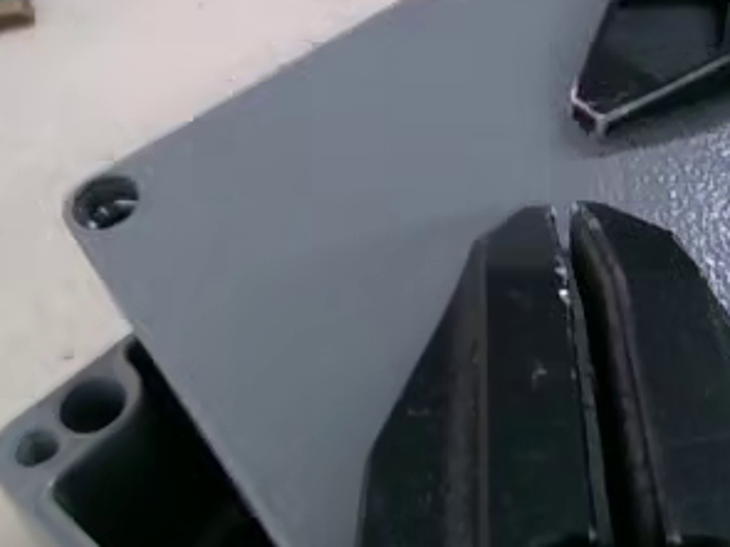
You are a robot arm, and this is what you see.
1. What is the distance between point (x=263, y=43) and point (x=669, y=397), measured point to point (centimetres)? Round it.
17 centimetres
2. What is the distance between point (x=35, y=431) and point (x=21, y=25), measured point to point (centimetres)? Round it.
14 centimetres
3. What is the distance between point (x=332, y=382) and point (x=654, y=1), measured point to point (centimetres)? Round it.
6 centimetres
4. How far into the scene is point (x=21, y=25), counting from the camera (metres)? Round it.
Around 0.22 metres.
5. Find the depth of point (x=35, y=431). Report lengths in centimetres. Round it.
Somewhere near 11 centimetres.
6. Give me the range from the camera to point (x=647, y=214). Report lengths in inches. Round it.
4 inches from the camera.
